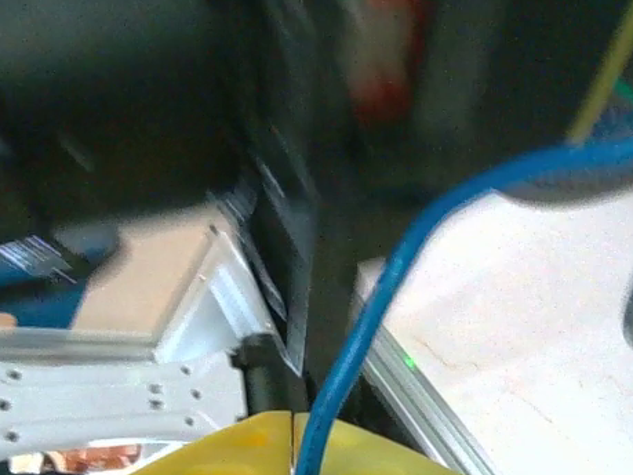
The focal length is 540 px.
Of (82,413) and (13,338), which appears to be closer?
(82,413)

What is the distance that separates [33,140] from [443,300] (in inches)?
16.34

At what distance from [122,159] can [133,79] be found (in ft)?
0.04

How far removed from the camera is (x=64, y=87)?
70 mm

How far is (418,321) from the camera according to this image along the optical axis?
47.0 centimetres

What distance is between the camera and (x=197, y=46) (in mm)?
74

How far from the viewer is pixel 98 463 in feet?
2.38

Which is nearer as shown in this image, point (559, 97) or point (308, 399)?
point (559, 97)

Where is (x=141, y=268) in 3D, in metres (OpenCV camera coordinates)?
(-0.233, 0.041, 0.709)

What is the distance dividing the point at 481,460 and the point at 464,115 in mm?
397

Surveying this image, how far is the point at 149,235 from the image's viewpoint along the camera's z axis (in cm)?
68.7

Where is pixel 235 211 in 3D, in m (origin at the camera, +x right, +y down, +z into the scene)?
(-0.014, -0.004, 0.095)

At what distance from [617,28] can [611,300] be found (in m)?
0.31

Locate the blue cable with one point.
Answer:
(348, 358)

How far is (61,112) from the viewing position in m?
0.07

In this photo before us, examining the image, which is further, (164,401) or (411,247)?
(164,401)

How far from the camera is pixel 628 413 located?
347 mm

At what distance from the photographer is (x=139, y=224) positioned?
8.7 cm
